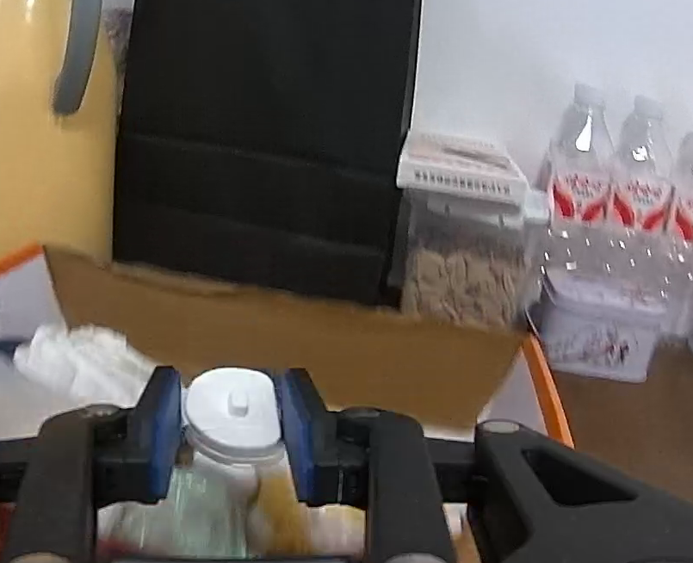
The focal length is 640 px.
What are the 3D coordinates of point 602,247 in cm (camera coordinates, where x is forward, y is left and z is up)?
(55.7, -23.7, 2.7)

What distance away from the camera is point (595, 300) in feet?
1.623

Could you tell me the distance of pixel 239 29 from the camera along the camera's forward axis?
19.81 inches

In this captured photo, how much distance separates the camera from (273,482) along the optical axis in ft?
0.761

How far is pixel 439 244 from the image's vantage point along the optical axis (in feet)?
1.680

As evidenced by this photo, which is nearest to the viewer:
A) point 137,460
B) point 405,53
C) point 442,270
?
point 137,460

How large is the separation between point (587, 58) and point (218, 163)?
14.31 inches

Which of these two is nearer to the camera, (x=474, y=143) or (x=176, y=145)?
(x=176, y=145)

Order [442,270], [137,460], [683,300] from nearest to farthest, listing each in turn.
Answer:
[137,460], [442,270], [683,300]

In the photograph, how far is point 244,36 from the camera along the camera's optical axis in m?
0.504

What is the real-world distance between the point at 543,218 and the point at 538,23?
8.32 inches

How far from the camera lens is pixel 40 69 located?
39.3 centimetres

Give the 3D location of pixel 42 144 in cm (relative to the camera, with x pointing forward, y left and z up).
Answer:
(41.0, 21.4, 9.7)

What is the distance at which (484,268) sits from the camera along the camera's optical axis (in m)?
0.503

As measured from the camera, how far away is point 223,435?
0.428ft

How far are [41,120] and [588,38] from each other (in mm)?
488

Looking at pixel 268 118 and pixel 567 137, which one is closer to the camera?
pixel 268 118

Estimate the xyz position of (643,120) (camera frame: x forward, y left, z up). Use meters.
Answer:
(0.544, -0.285, 0.143)

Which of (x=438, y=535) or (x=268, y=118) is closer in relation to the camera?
(x=438, y=535)

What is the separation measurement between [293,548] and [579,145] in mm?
467

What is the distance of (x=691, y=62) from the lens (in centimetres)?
53.8

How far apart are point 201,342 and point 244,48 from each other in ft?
0.839

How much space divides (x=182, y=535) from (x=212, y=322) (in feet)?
0.665
